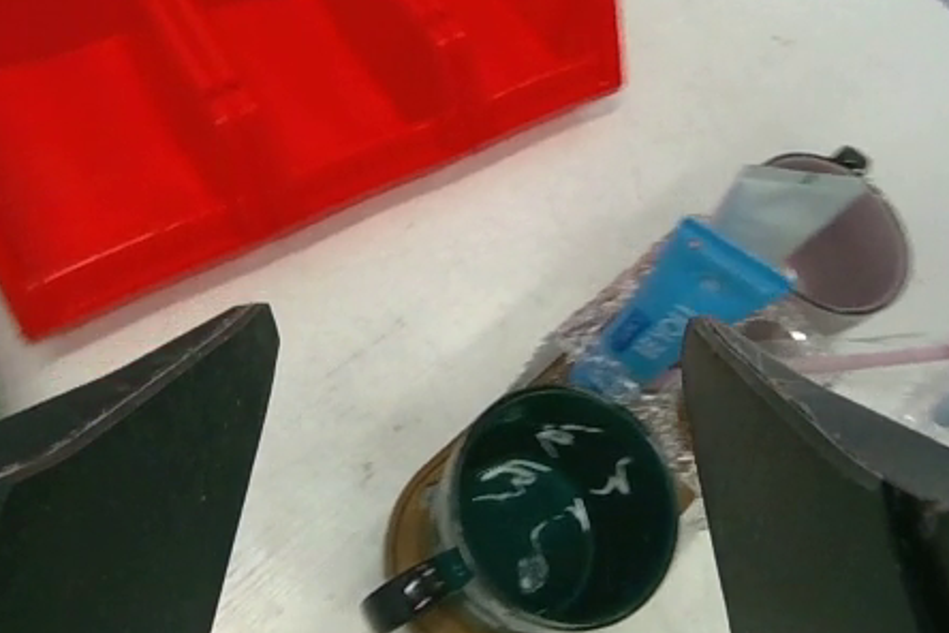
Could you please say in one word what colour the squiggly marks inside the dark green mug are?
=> White
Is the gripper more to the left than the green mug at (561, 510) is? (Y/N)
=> Y
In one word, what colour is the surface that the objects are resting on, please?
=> White
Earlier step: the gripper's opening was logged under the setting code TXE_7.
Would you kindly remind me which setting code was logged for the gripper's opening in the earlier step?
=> The setting code logged for the gripper's opening was TXE_7.
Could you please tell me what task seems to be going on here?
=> Picking up items with a gripper
